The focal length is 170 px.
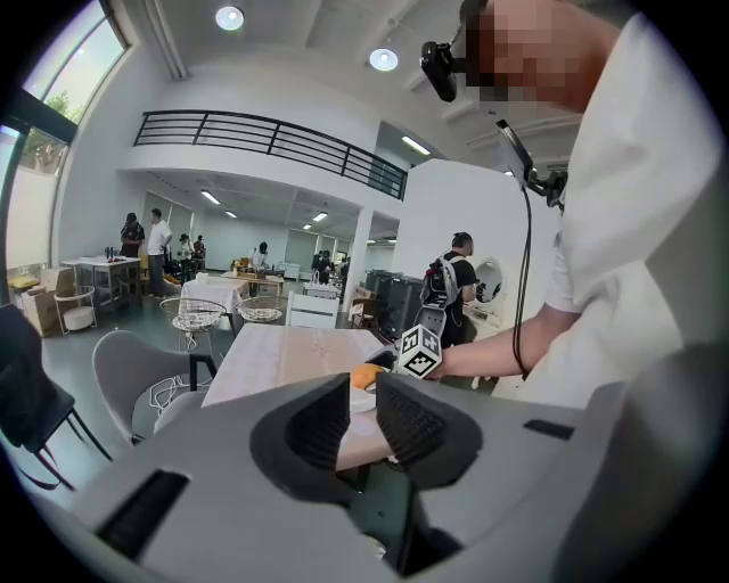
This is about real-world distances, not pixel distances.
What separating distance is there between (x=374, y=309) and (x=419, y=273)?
1226mm

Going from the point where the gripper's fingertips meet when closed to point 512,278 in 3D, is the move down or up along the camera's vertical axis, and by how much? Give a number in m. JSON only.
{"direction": "up", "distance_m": 0.216}

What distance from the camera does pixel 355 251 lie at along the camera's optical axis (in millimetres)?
3586

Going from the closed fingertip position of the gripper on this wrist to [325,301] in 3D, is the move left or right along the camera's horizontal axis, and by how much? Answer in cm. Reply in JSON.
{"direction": "left", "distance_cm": 29.2}

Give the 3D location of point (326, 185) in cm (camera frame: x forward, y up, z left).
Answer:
(295.9, 204.3, 72.2)

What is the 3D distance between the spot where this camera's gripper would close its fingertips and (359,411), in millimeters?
416

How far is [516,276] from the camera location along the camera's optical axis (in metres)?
1.768

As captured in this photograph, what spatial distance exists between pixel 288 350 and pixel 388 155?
6213 mm

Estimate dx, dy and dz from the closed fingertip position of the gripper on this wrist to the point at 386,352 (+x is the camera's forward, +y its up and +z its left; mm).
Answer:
(322, -108, -51)

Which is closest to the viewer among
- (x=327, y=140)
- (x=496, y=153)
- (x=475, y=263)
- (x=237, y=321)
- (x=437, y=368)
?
(x=437, y=368)

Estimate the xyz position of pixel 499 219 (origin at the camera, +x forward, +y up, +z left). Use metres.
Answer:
(1.970, 1.026, -1.930)

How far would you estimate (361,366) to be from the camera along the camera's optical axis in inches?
16.38

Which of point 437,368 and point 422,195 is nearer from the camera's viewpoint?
point 437,368

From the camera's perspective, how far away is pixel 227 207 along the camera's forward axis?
14.722ft

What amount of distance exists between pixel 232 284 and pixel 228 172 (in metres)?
2.115

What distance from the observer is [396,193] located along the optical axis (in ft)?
13.086

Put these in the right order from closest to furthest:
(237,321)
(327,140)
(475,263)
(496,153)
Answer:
(237,321) → (475,263) → (327,140) → (496,153)

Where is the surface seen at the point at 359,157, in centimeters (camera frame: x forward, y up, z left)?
(313.9, 286.3, 9.7)

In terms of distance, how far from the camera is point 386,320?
2.990 m

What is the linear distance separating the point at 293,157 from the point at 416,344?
3.792 metres

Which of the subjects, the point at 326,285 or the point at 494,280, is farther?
the point at 326,285

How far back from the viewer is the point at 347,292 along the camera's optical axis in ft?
12.514

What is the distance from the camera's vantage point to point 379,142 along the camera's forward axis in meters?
4.322

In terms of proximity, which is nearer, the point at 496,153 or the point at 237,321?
the point at 237,321

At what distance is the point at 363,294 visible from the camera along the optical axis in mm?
3330

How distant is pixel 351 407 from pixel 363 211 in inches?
143.33

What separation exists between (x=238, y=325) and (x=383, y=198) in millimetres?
3661
